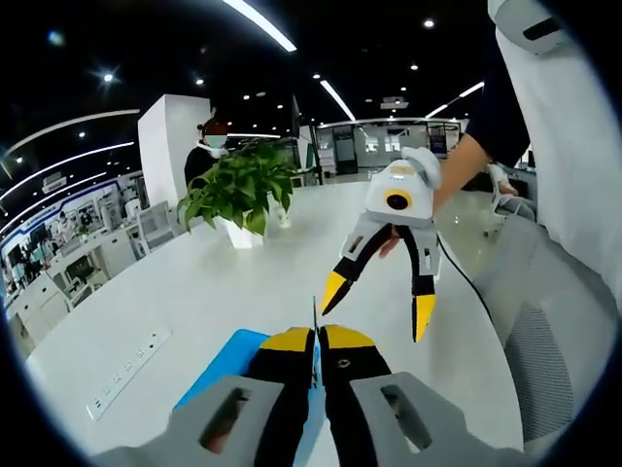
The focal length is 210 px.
| the potted plant at (x=244, y=190) vs point (x=239, y=306) closest | point (x=239, y=306) |
| more remote of point (x=168, y=165) and point (x=355, y=272) | point (x=168, y=165) |
| distance the potted plant at (x=244, y=190) to point (x=236, y=364) (inches) | 15.8 |
| extra depth of point (x=313, y=65) over point (x=379, y=346) (inches) | 97.3 |
| closer: point (x=236, y=364) or point (x=456, y=102) | point (x=236, y=364) |
